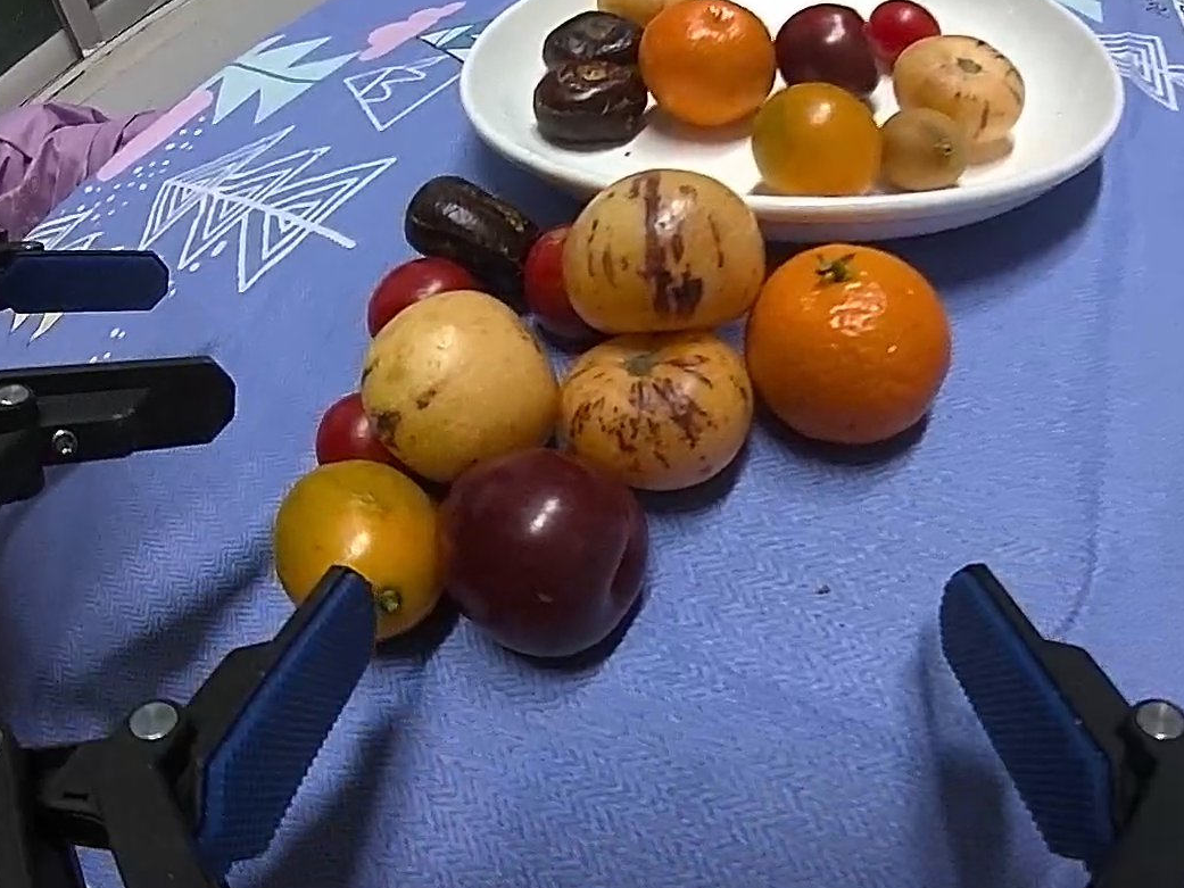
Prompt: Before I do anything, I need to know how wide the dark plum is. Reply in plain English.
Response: It's about 0.037m across.

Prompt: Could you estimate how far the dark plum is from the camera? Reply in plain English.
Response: That's 0.114m.

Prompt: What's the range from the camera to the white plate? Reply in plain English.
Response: Roughly 0.249m from the viewpoint.

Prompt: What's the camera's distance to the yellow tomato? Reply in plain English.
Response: 0.120m, roughly.

